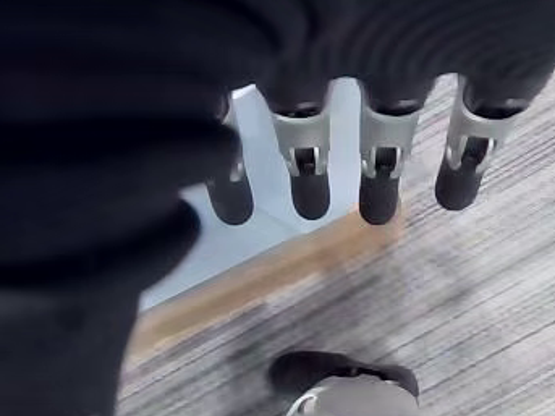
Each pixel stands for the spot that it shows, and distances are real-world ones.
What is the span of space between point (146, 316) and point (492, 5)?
2.122ft

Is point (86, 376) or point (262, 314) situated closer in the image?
point (86, 376)

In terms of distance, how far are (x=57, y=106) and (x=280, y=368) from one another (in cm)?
60.0

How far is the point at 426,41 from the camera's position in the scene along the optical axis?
80 millimetres

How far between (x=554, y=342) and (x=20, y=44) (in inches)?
24.21

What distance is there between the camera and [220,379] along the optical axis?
0.636 metres

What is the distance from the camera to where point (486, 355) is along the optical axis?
55.6 centimetres

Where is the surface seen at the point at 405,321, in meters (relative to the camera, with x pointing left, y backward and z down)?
(-0.151, -0.586, 0.135)

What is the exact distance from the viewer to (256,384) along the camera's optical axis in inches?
24.53

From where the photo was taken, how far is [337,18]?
0.071 metres

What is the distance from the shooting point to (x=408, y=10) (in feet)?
0.235

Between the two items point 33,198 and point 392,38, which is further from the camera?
point 392,38

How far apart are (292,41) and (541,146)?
589 millimetres

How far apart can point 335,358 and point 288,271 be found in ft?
0.392

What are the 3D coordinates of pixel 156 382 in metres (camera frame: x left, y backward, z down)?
(0.156, -0.658, 0.227)

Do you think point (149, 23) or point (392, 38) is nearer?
point (149, 23)

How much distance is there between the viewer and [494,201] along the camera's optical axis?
22.75 inches

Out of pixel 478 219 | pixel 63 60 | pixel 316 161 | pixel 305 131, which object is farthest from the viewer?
pixel 478 219

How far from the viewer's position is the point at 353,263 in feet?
2.006

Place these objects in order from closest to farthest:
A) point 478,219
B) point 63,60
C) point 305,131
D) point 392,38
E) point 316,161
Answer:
point 63,60, point 392,38, point 305,131, point 316,161, point 478,219

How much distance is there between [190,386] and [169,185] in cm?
63.8

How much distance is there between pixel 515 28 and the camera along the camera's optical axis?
3.12 inches

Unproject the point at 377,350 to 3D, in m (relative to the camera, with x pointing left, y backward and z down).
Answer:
(-0.119, -0.590, 0.171)
